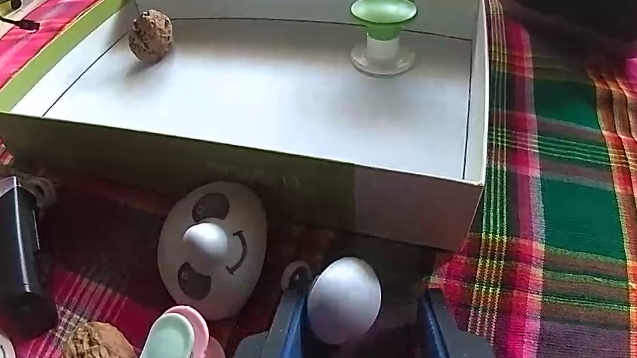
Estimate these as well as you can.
In distance from the camera, the box seen at (x=258, y=95) compared with the white oval gadget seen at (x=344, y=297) is farther.
Considering only the image's vertical axis, the way the white oval gadget lies from the box seen at (x=258, y=95) is down.
